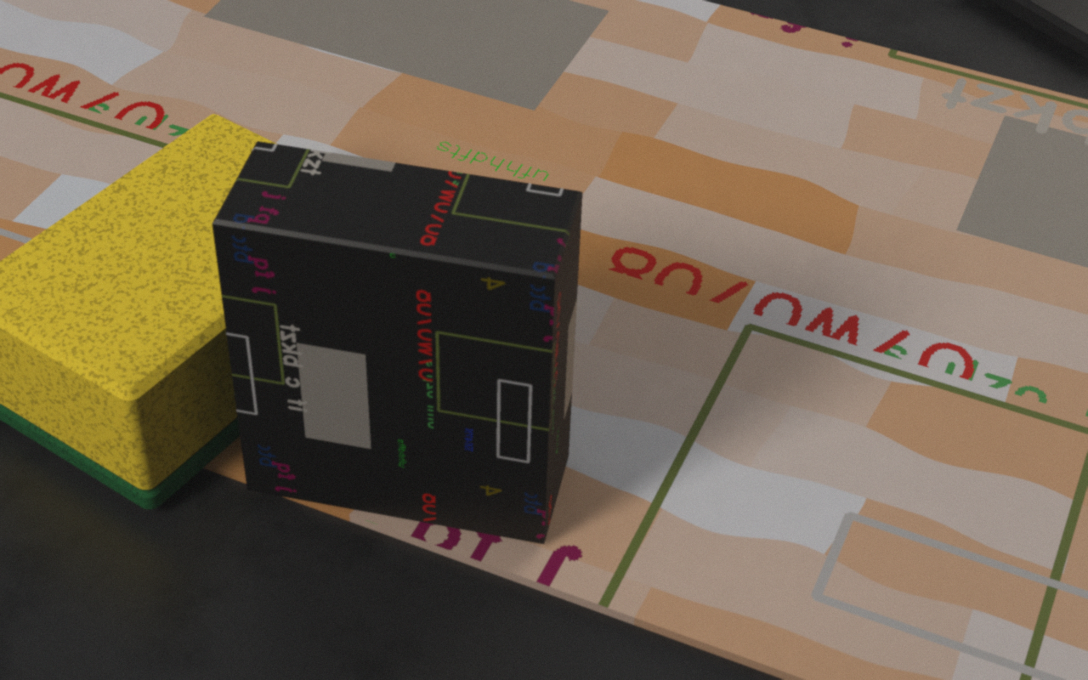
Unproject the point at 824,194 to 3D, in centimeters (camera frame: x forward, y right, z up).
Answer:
(52.3, 8.2, 4.3)

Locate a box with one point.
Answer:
(401,337)

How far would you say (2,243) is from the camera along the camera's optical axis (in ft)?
1.631

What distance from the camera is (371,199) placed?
38.1cm

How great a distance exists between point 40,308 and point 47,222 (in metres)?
0.091

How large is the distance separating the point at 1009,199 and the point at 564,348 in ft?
0.607

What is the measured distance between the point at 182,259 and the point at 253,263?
0.195ft

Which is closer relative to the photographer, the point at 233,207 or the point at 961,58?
the point at 233,207

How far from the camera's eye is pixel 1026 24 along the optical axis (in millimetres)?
595

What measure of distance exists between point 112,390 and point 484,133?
174 mm

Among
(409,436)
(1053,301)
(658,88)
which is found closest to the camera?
(409,436)

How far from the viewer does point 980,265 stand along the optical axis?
1.645 feet

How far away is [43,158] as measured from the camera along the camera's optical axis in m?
0.525

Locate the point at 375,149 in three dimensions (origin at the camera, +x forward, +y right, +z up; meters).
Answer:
(0.532, -0.050, 0.057)

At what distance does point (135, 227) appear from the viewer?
44.2 centimetres

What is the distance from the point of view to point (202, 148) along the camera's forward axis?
1.528 ft

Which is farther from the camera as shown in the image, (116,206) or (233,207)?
(116,206)

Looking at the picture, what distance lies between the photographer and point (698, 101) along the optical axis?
55.4 centimetres
